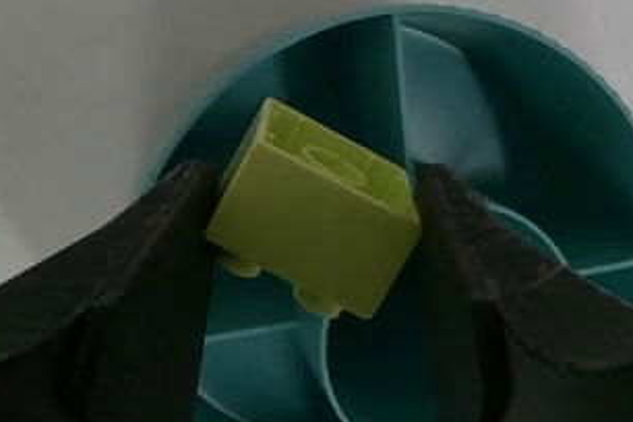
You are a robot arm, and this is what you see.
### i wonder if the lime green lego block located at (313, 209) is wider than 2 centimeters
[A] No
[B] Yes
B

### Give me the depth of the lime green lego block located at (313, 209).
[A] 6.0 centimeters
[B] 29.0 centimeters
[C] 13.2 centimeters
[D] 2.8 centimeters
C

